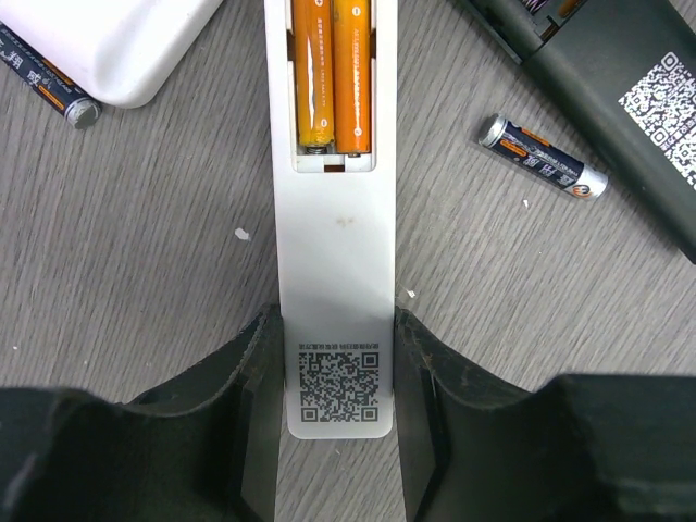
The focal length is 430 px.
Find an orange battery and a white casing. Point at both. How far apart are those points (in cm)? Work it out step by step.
Orange battery: pixel (351, 27), depth ≈ 11.1 cm
White casing: pixel (334, 216), depth ≈ 12.1 cm
Difference across the image ≈ 4.9 cm
Depth difference = 12.1 − 11.1 = 1.0 cm
Distance = √(difference across the image² + depth difference²) = √(4.9² + 1.0²) = 5.0 cm
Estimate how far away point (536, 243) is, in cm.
14.7
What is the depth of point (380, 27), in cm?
11.1
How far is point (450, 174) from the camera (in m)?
0.141
